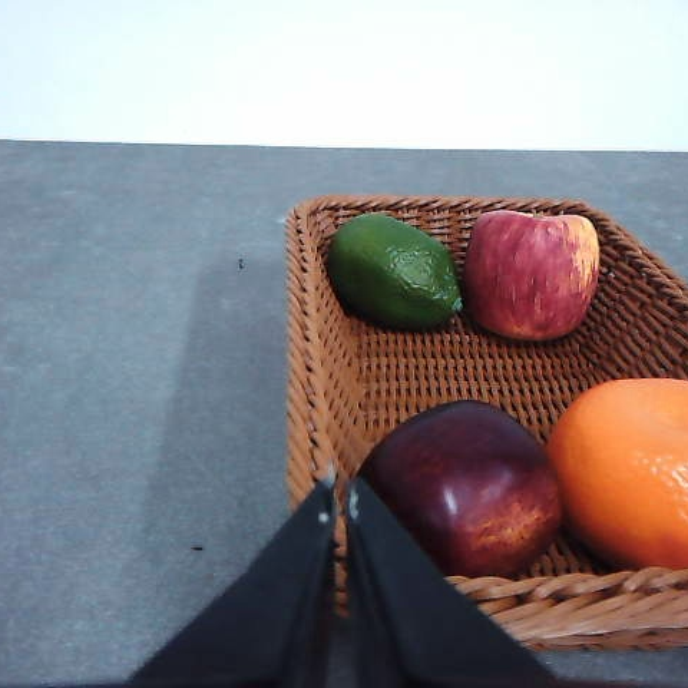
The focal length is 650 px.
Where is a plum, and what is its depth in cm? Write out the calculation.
Pixel: (465, 486)
Edges: (414, 417), (534, 558)
Size in pixels = sqrt((534 - 414)^2 + (558 - 417)^2) = 185 px
Physical size ≈ 5.7 cm
Depth = focal length * physical size / size in pixels = 650 * 5.7 / 185 = 20.0 cm
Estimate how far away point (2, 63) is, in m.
0.629
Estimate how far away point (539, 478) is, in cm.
20.8
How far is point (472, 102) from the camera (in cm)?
68.6
